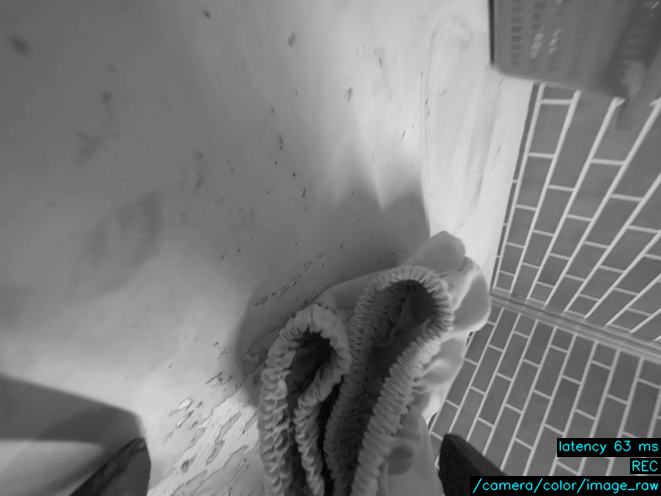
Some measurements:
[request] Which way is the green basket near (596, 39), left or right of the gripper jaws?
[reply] Right!
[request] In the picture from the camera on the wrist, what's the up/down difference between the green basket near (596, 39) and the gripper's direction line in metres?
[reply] Roughly 0.125 m up.
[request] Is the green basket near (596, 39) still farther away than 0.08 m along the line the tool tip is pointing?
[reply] yes
